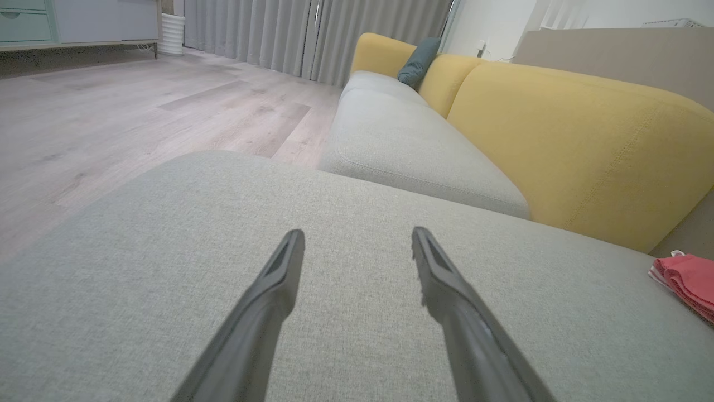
**Question:** how far is it the spot at pixel (354, 374) to the spot at pixel (578, 70)
(Unit: centimetres) Answer in a sentence.
**Answer:** In the real scene, the spot at pixel (354, 374) and the spot at pixel (578, 70) are separated by 149.7 cm, point to point.

**Question:** i need the depth for the spot at pixel (241, 34)
(Unit: centimetres) Answer in a sentence.
**Answer:** The camera is separated from the spot at pixel (241, 34) by 327.5 cm.

**Question:** Along the viewing direction, how far away is the spot at pixel (254, 111) in centimetres? Answer in a sentence.
**Answer:** Along the camera's viewing axis, the spot at pixel (254, 111) is 185.1 cm out.

**Question:** Estimate depth: the spot at pixel (544, 159). (Unit: centimetres) Answer in a sentence.
**Answer:** In camera coordinates, the spot at pixel (544, 159) has a depth of 75.8 cm.

**Question:** Please give distance of the spot at pixel (241, 34) from the spot at pixel (199, 14). (Unit: centimetres) Answer in a sentence.
**Answer:** The estimated distance from the spot at pixel (199, 14) to the spot at pixel (241, 34) is 52.3 cm.

